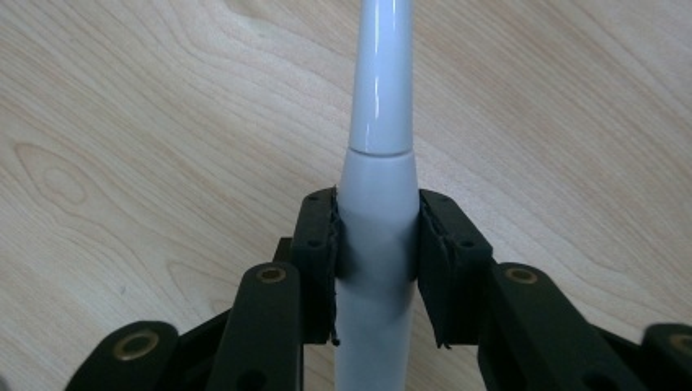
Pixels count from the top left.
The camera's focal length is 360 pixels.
the bench at 147,114 observed depth: 0.173 m
the surface at 175,254 range from camera: 0.172 m
the surface at 563,39 depth estimate: 0.163 m
the surface at 121,127 depth from viewpoint: 0.174 m
the surface at 513,33 camera depth: 0.165 m
depth reading for the surface at 669,157: 0.161 m
